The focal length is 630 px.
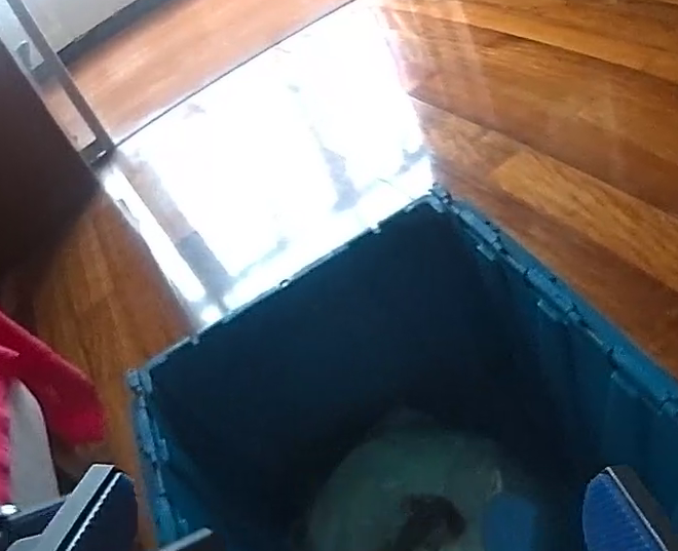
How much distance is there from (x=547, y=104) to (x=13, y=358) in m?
1.103

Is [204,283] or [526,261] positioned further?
[204,283]

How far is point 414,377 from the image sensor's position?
76.5 centimetres

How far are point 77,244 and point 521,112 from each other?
1.207 metres

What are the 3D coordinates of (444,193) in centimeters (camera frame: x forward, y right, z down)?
(66.0, 11.1, -8.7)

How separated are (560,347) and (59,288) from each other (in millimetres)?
1362

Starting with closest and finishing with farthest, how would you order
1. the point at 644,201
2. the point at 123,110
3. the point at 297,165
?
the point at 644,201
the point at 297,165
the point at 123,110

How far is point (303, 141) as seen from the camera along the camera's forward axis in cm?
154.2

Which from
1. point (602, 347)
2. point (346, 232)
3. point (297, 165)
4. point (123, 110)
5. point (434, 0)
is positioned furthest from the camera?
point (123, 110)

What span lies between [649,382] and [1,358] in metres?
0.706

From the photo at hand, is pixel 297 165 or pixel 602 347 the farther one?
pixel 297 165

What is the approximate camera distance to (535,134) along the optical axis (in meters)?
1.190

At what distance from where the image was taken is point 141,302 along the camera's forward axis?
132.4 centimetres

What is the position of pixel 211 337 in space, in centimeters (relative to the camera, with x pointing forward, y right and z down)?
(67.3, -13.8, 6.6)

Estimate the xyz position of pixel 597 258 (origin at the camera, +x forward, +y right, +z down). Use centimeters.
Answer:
(90.6, 39.1, -2.9)

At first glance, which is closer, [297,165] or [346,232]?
[346,232]

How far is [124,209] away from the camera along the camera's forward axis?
5.540 feet

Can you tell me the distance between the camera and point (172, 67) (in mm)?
2490

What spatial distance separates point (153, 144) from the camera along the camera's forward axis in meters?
1.944

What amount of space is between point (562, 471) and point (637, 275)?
0.359m

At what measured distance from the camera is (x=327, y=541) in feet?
2.160

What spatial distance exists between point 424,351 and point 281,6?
218.2cm

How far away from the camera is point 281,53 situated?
6.805 feet
